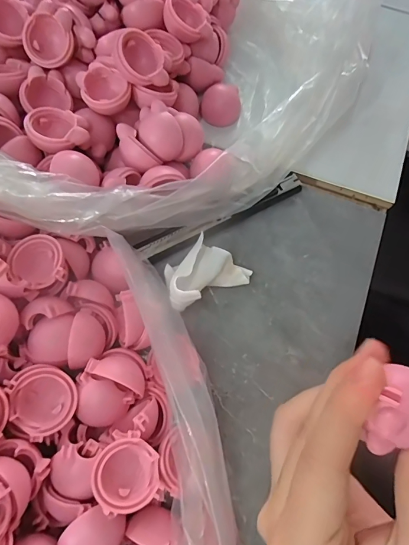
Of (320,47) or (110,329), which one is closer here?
(110,329)

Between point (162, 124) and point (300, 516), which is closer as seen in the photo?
point (300, 516)

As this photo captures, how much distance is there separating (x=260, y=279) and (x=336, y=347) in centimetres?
6.1

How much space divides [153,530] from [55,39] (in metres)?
0.28

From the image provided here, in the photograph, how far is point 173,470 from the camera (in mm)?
173

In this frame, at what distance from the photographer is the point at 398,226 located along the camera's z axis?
75.9 centimetres

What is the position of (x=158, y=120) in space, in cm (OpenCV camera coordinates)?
(-2.7, -8.9, 21.7)

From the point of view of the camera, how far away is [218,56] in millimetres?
266

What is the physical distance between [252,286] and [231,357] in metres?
0.05

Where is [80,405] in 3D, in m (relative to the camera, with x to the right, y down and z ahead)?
(-0.060, 0.065, 0.180)

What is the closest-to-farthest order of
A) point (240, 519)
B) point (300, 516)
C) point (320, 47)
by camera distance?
point (300, 516)
point (240, 519)
point (320, 47)

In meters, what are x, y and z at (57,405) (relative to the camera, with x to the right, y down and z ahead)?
(-0.072, 0.065, 0.179)

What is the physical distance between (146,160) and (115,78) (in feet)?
0.19

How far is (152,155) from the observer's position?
219 millimetres

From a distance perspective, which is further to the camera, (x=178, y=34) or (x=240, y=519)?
(x=178, y=34)

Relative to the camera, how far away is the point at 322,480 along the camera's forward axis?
12.9 centimetres

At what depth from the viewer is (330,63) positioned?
0.25 meters

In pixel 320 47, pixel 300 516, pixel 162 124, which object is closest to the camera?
pixel 300 516

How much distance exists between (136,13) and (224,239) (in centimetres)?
15.4

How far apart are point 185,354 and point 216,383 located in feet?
0.10

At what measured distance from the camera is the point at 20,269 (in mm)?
196

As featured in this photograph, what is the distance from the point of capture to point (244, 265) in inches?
9.26

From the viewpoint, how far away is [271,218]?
25.0 centimetres
